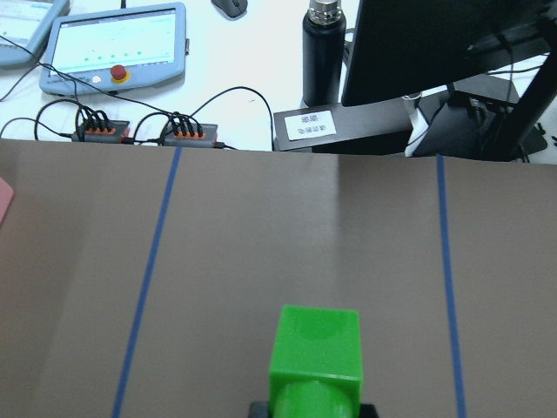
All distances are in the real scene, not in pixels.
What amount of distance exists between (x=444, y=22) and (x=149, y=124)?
0.554 metres

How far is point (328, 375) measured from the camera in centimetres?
13.0

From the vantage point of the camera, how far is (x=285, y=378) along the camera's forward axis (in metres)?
0.132

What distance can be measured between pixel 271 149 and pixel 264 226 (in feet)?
0.738

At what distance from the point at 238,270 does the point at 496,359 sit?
337mm

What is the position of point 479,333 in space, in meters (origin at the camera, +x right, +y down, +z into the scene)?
(0.246, 0.155, 0.495)

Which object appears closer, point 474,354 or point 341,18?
point 474,354

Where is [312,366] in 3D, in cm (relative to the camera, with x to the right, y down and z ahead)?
(1.1, 5.3, 13.4)

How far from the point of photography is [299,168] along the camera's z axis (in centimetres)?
61.0

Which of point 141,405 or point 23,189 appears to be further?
point 23,189

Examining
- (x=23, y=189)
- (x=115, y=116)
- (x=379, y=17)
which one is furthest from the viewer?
(x=115, y=116)

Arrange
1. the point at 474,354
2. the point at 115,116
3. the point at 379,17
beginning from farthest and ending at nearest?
the point at 115,116 > the point at 474,354 > the point at 379,17

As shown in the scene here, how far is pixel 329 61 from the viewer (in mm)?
679

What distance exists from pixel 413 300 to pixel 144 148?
1.503 ft

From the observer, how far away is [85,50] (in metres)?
0.849

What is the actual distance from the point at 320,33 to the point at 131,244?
1.413 ft

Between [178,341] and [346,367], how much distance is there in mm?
418

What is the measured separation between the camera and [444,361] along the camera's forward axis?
0.483 metres

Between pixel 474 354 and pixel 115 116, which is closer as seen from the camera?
pixel 474 354

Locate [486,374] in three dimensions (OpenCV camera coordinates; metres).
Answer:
(0.245, 0.197, 0.475)

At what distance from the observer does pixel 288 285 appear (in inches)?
20.95

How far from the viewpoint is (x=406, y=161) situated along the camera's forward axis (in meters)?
0.606

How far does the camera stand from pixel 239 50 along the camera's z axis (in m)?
0.865
